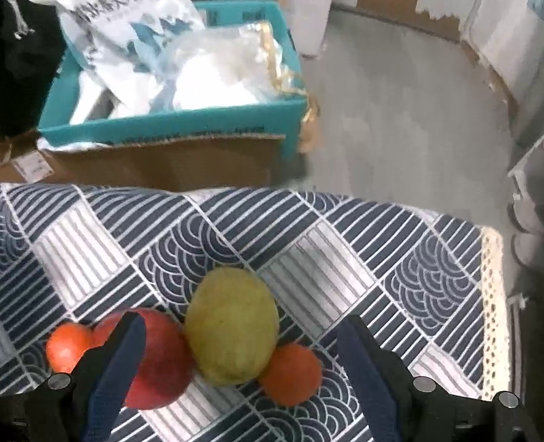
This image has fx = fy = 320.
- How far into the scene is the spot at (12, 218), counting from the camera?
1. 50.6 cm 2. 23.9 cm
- 2.
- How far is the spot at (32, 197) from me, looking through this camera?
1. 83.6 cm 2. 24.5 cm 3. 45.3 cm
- 2.
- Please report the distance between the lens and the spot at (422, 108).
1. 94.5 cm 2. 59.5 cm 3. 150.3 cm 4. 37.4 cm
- 1.
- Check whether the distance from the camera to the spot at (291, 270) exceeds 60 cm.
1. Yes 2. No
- 2.
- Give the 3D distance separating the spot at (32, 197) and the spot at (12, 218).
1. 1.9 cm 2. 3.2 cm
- 2.
